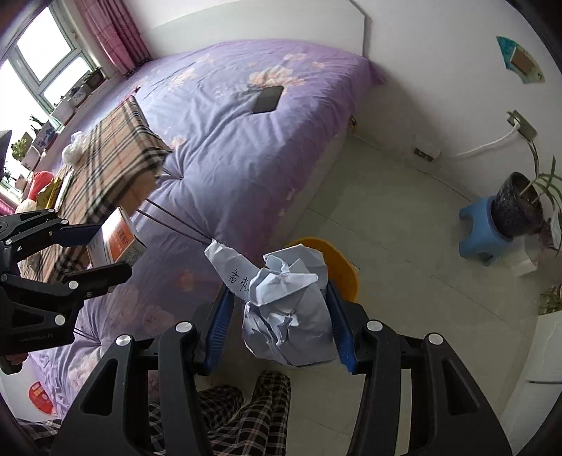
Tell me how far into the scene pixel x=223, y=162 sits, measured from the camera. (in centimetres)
49.7 cm
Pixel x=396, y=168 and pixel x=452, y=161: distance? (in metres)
0.316 m
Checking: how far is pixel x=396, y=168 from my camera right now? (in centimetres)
97.5 cm
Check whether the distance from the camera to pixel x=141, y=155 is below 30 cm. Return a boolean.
true
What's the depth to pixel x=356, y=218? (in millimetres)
906 mm
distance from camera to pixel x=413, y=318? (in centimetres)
70.8 cm
